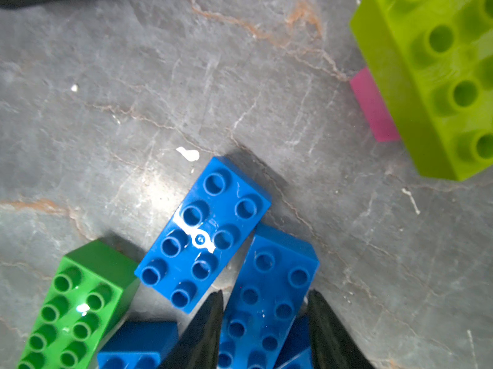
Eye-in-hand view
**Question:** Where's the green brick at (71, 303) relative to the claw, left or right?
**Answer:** The green brick at (71, 303) lies to the gripper's left.

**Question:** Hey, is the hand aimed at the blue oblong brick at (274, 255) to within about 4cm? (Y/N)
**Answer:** Y

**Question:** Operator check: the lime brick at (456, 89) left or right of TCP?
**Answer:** Compared with the jaws, the lime brick at (456, 89) is off to the right.

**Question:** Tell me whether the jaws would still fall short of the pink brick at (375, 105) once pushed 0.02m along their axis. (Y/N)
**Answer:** Y

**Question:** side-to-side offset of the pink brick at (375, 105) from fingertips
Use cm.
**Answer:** The lateral move that lines the hand up with the pink brick at (375, 105) is 4.7cm to the right.

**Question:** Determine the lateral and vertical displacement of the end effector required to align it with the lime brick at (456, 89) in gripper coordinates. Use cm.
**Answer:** Aligning the claw with the lime brick at (456, 89) in the end effector's frame takes 5.8cm to the right and 8.4cm up.

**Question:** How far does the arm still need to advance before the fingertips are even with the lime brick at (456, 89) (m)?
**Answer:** The axial distance from the jaws to the lime brick at (456, 89) is 0.007m.

